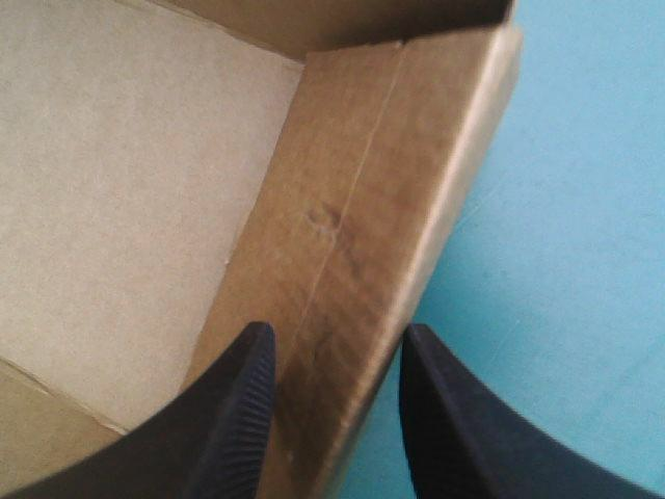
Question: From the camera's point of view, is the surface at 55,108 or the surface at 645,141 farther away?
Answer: the surface at 55,108

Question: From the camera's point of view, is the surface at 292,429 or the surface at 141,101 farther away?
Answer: the surface at 141,101

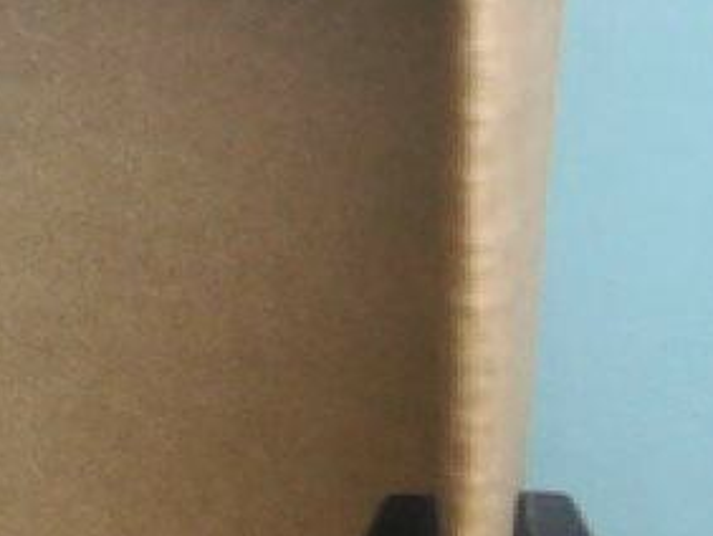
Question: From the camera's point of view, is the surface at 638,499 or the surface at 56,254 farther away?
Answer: the surface at 638,499

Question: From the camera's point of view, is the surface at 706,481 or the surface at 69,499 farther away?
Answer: the surface at 706,481

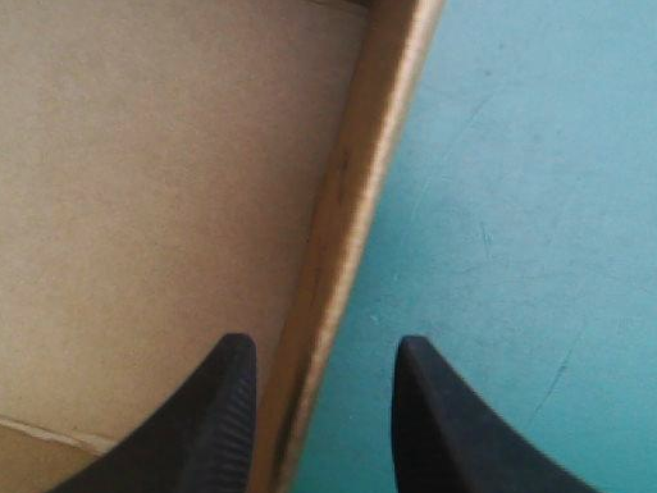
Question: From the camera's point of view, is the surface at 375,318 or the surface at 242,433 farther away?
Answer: the surface at 375,318

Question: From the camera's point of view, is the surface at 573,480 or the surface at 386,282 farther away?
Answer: the surface at 386,282

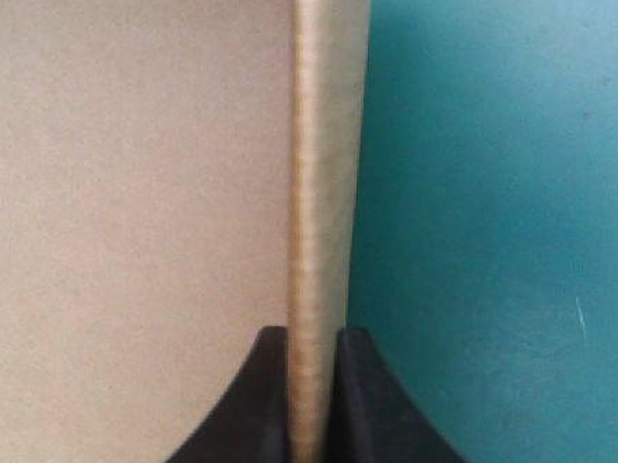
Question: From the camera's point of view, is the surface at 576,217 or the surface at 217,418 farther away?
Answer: the surface at 576,217

